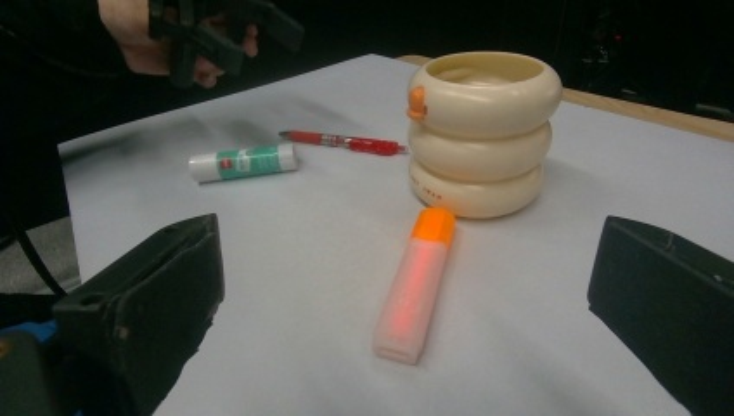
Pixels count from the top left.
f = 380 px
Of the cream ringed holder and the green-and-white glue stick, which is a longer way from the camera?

The green-and-white glue stick.

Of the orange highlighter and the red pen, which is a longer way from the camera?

The red pen.

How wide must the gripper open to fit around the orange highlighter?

26 millimeters.

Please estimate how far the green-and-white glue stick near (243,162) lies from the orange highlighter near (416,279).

209 millimeters.

